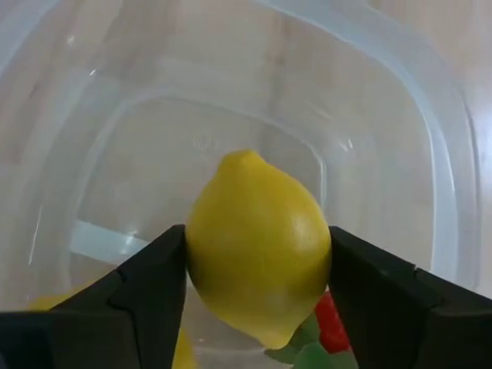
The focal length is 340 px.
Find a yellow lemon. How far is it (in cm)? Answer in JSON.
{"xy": [258, 260], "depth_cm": 8.9}
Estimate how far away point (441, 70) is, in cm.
19.2
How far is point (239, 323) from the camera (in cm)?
9.8
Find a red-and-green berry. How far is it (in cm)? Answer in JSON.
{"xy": [326, 328], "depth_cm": 11.7}
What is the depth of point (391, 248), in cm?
16.4
